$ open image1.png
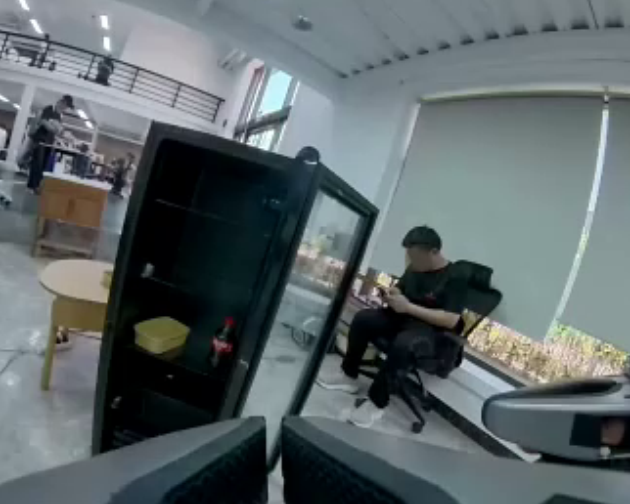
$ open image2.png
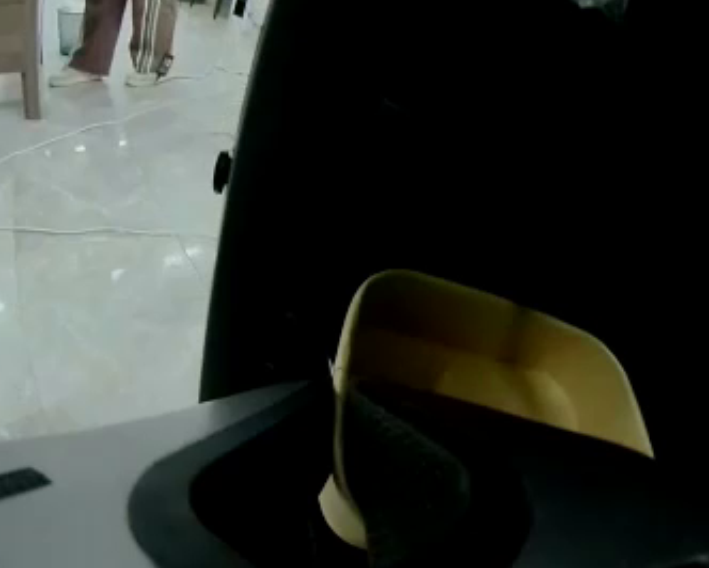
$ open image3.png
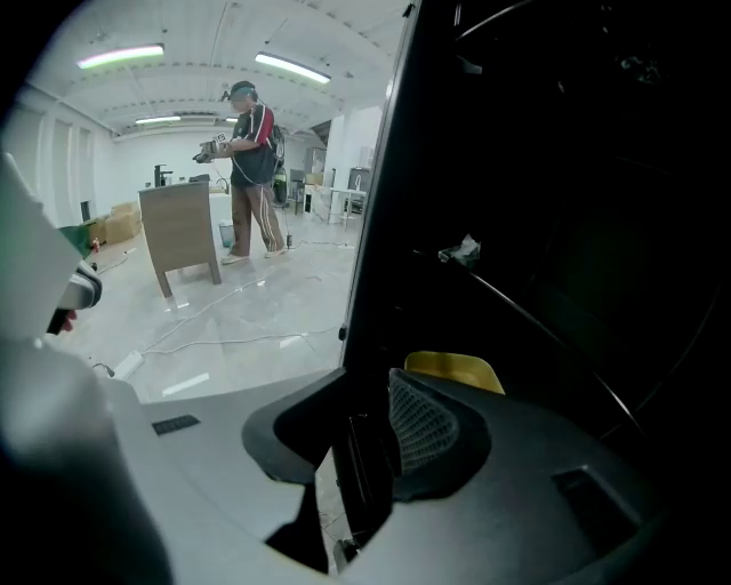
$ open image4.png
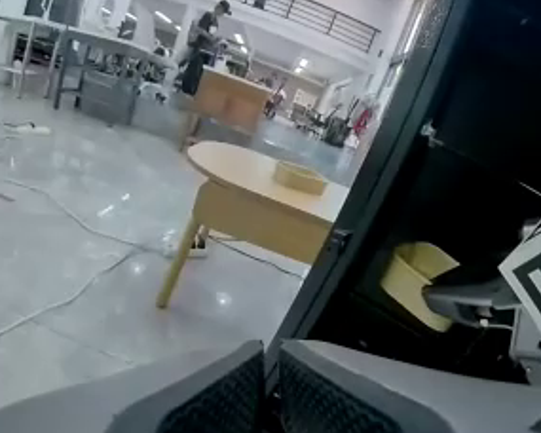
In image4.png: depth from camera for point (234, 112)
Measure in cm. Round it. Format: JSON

{"answer_cm": 234}

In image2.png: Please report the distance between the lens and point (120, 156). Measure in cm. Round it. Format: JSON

{"answer_cm": 87}

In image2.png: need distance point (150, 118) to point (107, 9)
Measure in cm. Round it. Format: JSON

{"answer_cm": 72}

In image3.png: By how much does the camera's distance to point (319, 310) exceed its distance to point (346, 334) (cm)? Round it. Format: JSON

{"answer_cm": 90}

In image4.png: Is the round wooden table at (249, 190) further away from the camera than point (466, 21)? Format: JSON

{"answer": true}

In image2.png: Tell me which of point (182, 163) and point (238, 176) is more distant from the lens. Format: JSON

{"answer": "point (182, 163)"}

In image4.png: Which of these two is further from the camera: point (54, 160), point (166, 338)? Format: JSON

{"answer": "point (54, 160)"}

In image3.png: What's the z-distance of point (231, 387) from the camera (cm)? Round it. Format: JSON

{"answer_cm": 55}

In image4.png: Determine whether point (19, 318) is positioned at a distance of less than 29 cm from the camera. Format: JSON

{"answer": false}

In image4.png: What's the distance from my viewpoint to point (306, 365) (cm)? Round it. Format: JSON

{"answer_cm": 9}

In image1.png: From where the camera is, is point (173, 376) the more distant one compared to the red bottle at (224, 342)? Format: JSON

{"answer": true}

